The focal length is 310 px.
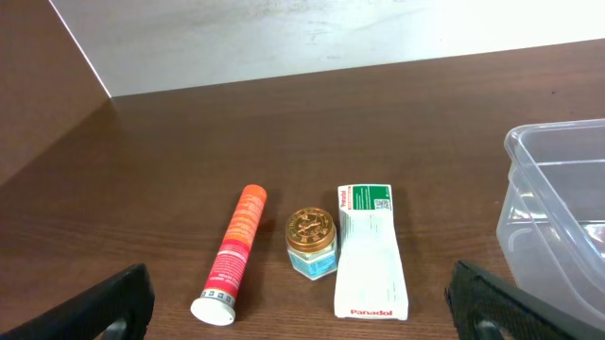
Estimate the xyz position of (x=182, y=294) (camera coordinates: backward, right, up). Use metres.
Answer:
(-0.272, -0.107, -0.110)

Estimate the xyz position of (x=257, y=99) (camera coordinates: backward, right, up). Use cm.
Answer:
(-55.5, -8.3, 12.9)

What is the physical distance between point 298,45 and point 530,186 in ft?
1.579

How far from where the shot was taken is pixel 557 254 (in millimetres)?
172

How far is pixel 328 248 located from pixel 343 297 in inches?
1.49

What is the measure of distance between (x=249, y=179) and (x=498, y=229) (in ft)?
0.877

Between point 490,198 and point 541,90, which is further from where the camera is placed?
point 541,90

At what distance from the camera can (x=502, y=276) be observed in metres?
0.237

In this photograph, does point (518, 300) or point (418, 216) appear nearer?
point (518, 300)

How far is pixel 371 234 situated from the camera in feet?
0.831

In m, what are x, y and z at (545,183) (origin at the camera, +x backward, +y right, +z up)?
(-0.174, 0.139, -0.007)

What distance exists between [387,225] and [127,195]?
0.334 metres

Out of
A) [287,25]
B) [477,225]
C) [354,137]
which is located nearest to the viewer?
[477,225]

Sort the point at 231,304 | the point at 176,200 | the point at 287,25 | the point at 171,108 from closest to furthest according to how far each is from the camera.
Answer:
the point at 231,304
the point at 176,200
the point at 287,25
the point at 171,108

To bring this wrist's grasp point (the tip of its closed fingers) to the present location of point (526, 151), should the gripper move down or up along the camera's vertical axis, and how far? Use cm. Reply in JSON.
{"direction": "up", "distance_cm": 4.6}

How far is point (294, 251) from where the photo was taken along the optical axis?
0.245 meters

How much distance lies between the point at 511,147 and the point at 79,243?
17.06 inches

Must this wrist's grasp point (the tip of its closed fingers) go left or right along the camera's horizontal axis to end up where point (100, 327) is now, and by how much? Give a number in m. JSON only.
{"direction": "left", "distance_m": 0.047}

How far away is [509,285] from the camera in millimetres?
75

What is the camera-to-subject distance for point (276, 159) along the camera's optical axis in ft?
1.330

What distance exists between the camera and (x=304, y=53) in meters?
0.580

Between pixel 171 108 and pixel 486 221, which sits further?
pixel 171 108

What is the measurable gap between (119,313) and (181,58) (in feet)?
2.064

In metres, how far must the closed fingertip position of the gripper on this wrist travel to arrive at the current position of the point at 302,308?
0.168

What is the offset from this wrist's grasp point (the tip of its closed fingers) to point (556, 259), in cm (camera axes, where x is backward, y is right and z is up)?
(-8.0, 14.7, -1.7)

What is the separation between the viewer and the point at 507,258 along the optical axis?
0.811 feet

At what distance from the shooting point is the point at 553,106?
0.391 metres
